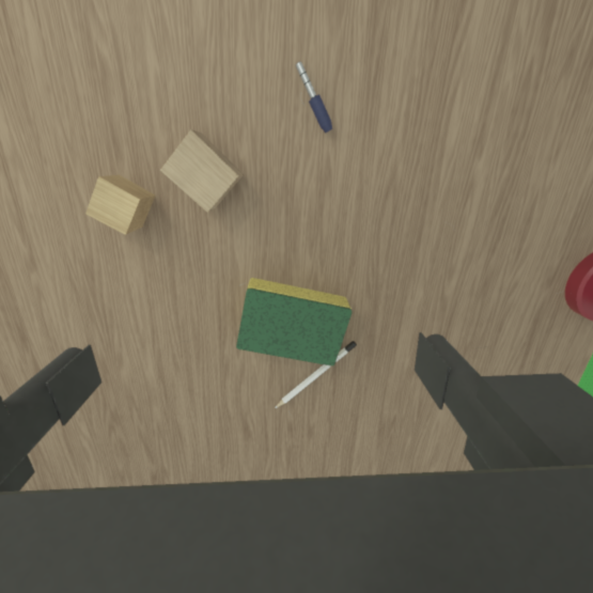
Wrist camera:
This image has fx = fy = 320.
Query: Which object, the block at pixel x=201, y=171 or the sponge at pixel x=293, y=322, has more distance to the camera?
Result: sponge
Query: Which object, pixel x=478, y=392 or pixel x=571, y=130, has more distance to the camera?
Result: pixel x=571, y=130
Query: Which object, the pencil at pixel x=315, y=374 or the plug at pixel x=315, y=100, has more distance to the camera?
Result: pencil
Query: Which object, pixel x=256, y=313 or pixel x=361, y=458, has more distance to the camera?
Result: pixel x=361, y=458
